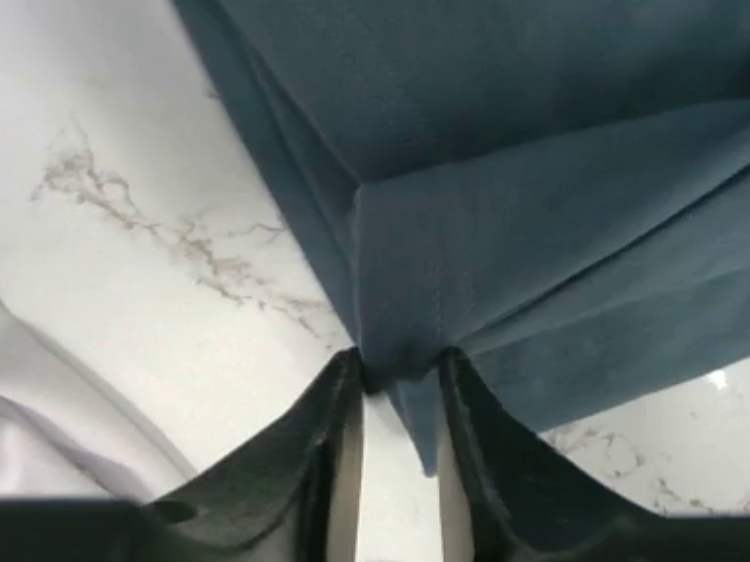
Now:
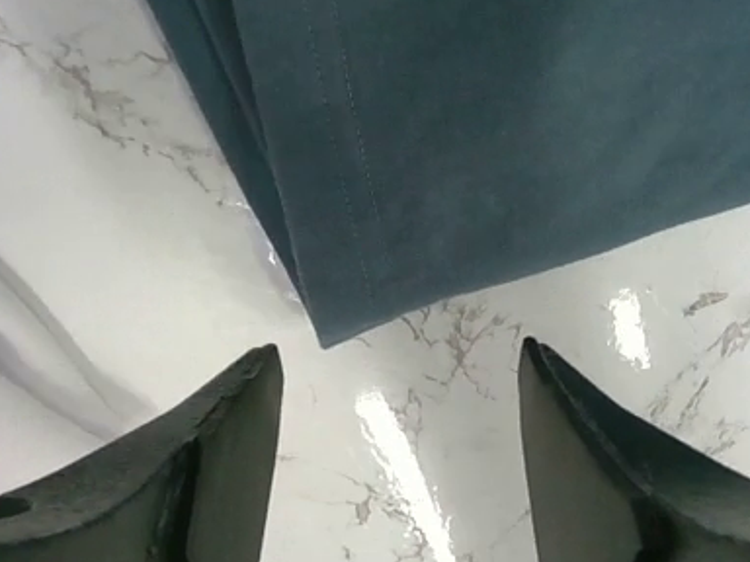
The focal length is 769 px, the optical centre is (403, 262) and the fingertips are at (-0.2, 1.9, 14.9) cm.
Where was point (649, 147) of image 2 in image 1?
[741, 284]
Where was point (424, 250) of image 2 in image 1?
[524, 391]
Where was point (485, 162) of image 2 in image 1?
[581, 308]
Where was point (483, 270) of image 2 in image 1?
[580, 403]
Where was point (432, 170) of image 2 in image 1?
[532, 324]
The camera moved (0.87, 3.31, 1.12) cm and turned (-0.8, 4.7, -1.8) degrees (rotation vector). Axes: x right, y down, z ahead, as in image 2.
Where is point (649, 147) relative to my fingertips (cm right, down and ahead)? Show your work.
In image 1: (741, 284)
Lens distortion: small
Without the rotation = (741, 284) rotated by (0.8, -4.7, 1.8) degrees = (667, 282)
Disparity in y = 282 - 147 = 135 px
Pixels from centre = 282 - 262 = 20 px
Depth = (focal length * move down - pixels from centre * move ahead) / disparity = (769 * 3.31 - 20 * 1.12) / 135 = (2545.39 - 22.4) / 135 = 2522.99 / 135 = 18.7 cm
Right of the camera = (x - centre x) * depth / focal length = (649 - 403) * 18.7 / 769 = 6.0 cm
Down from the camera = (y - centre y) * depth / focal length = (147 - 262) * 18.7 / 769 = -2.8 cm
Offset = (right, down, depth) - fingertips = (6.0, -2.8, 18.7) - (-0.2, 1.9, 14.9) = (6.2, -4.7, 3.8) cm
Between the fingers? no
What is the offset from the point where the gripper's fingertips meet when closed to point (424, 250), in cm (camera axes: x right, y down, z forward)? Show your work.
In image 1: (524, 391)
Lens distortion: small
Without the rotation = (524, 391) rotated by (0.8, -4.7, 1.8) degrees = (456, 382)
Disparity in y = 382 - 250 = 132 px
Pixels from centre = 382 - 262 = 120 px
Depth = (focal length * move down - pixels from centre * move ahead) / disparity = (769 * 3.31 - 120 * 1.12) / 132 = (2545.39 - 134.4) / 132 = 2410.99 / 132 = 18.3 cm
Right of the camera = (x - centre x) * depth / focal length = (424 - 403) * 18.3 / 769 = 0.5 cm
Down from the camera = (y - centre y) * depth / focal length = (250 - 262) * 18.3 / 769 = -0.3 cm
Offset = (right, down, depth) - fingertips = (0.5, -0.3, 18.3) - (-0.2, 1.9, 14.9) = (0.7, -2.2, 3.4) cm
Between the fingers? no
